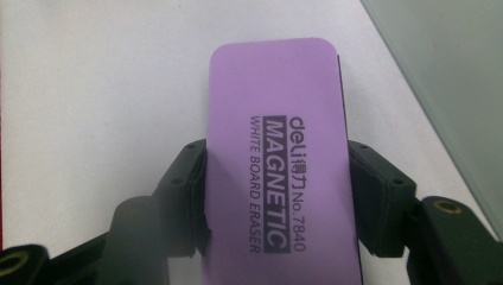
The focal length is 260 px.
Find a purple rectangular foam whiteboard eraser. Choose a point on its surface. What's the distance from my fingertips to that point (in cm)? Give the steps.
Where the fingertips would meet: at (271, 157), depth ≈ 11.2 cm
Purple rectangular foam whiteboard eraser: at (278, 207), depth ≈ 7.8 cm
Forward = object depth - fingertip depth = 7.8 - 11.2 = -3.4 cm
Right of the fingertips ≈ -0.1 cm
Down from the fingertips ≈ 1.3 cm
Total distance = √(forward² + right² + down²) = √((-3.4)² + (-0.1)² + 1.3²) = 3.6 cm
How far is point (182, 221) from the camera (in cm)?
7.1
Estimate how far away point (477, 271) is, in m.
0.047
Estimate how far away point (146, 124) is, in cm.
12.9
